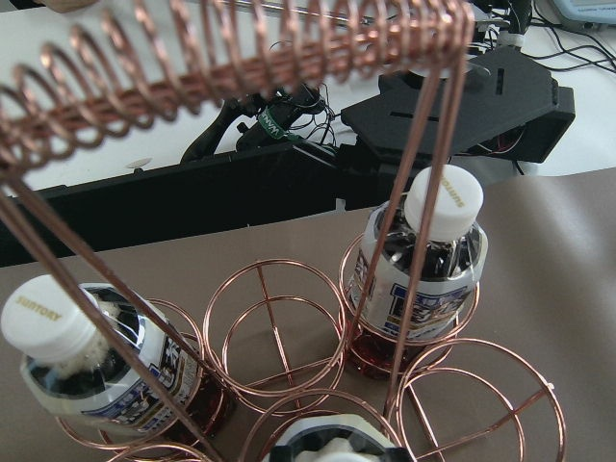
Distance of the surface at 243,51 relative to the surface at 596,182?
=> Roughly 57.5 cm.
What's the camera's distance to the surface at 436,308?
=> Estimated at 23.6 cm.
distance from camera to the surface at 498,298?
=> Roughly 39.5 cm.
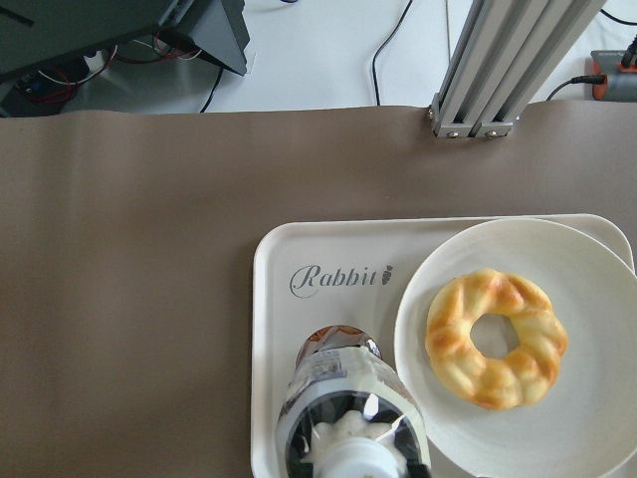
Distance of the surface at 401,53 relative to the surface at 46,438?
=> Roughly 53.3 cm.
What's the camera's distance to the surface at 401,53?
=> Estimated at 54.8 cm.
distance from camera to the surface at 46,438?
=> Roughly 38.2 cm.
